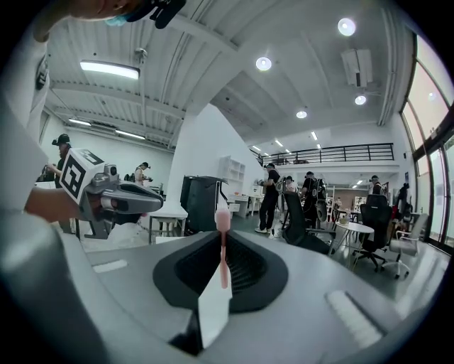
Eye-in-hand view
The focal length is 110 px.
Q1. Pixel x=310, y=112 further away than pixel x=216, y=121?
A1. Yes.

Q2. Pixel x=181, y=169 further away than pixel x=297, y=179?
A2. No.

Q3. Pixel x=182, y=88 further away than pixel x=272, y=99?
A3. No.

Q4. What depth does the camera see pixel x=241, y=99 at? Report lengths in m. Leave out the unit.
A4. 4.72

